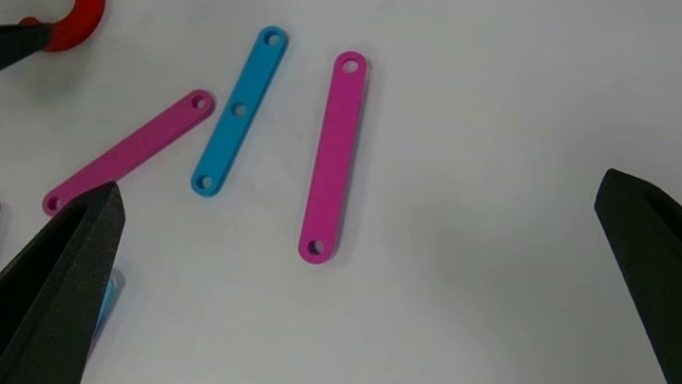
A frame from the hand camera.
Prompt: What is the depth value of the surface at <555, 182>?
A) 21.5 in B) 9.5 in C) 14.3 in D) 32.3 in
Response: C

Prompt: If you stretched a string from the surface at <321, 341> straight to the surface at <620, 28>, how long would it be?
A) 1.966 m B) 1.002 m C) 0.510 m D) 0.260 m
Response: D

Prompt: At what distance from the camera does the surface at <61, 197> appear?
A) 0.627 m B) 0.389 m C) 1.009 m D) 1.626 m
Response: B

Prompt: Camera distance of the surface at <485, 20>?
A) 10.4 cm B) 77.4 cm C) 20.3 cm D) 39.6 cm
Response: D

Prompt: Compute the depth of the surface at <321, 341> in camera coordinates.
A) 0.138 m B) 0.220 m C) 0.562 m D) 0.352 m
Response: D

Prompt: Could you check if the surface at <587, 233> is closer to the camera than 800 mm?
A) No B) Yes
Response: B

